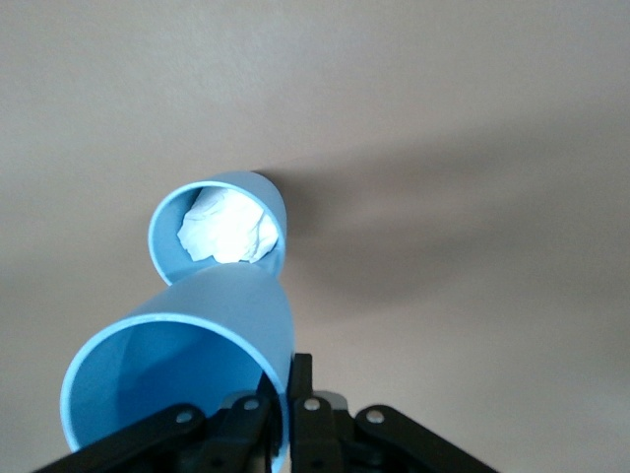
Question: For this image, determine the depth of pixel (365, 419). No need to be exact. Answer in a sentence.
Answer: It's roughly 108 millimetres from the lens.

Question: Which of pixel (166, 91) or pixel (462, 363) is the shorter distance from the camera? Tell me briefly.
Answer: pixel (166, 91)

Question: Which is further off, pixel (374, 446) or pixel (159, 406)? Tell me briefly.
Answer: pixel (159, 406)

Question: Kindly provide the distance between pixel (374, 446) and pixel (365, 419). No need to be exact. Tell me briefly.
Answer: About 8 millimetres, straight-line.

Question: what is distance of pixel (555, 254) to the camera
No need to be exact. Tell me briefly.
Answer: Maybe 325 millimetres.

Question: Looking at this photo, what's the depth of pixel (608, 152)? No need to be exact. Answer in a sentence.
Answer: Pixel (608, 152) sits about 295 millimetres away.

